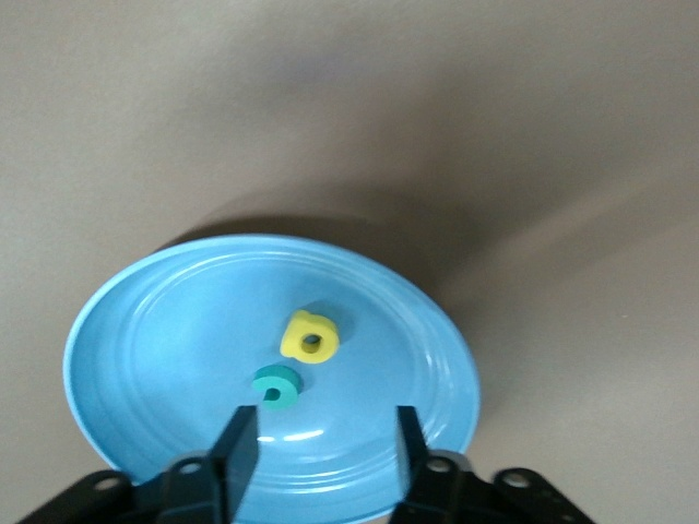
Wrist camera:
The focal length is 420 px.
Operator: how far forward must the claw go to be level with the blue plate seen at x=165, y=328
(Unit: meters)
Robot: 0.038 m
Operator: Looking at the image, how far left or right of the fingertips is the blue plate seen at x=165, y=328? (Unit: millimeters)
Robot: 78 mm left
